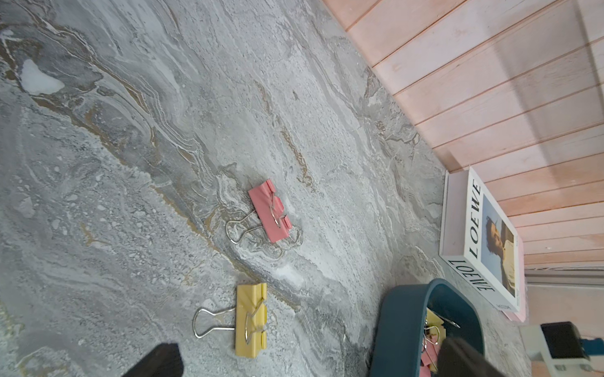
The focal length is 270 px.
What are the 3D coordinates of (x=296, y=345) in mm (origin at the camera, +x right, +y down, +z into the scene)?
(-5, 137, 253)

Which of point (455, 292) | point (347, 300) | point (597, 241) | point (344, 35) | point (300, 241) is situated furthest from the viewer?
point (597, 241)

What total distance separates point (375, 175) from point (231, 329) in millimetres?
257

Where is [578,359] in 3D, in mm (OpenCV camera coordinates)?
(252, 145, 237)

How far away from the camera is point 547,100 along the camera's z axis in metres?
0.416

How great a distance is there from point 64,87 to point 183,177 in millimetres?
89

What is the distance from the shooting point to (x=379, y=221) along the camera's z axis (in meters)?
0.366

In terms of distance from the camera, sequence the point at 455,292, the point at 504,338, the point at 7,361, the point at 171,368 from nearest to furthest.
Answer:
the point at 171,368 < the point at 7,361 < the point at 455,292 < the point at 504,338

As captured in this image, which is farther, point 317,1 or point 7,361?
point 317,1

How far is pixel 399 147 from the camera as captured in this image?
1.425 ft

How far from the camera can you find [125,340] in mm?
177

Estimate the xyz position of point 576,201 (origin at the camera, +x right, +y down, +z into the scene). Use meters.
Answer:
(0.561, 0.025, 0.542)

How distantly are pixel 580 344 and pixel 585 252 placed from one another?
23.59 inches

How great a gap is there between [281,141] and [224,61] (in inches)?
3.45

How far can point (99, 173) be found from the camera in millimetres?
187

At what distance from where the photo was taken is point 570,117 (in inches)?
16.67

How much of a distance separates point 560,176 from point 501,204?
0.127 metres

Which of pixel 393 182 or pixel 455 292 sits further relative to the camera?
pixel 393 182

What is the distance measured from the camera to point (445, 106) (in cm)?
47.7

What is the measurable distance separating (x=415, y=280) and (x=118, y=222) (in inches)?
14.55

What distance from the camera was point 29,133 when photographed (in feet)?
0.558

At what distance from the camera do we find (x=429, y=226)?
0.447 meters

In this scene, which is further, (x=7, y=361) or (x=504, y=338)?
(x=504, y=338)
